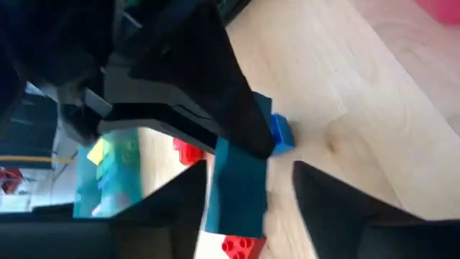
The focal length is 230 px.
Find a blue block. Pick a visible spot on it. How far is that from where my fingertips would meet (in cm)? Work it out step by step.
Where the fingertips would meet: at (253, 172), depth ≈ 11.0 cm
Blue block: at (280, 128), depth ≈ 20.7 cm
Ahead = object depth - fingertip depth = 20.7 - 11.0 = 9.7 cm
Right of the fingertips ≈ 3.3 cm
Down from the fingertips ≈ -2.2 cm
Total distance = √(ahead² + right² + down²) = √(9.7² + 3.3² + (-2.2)²) = 10.5 cm
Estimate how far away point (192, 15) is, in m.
0.091
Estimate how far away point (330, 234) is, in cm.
7.6
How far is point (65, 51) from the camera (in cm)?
8.3
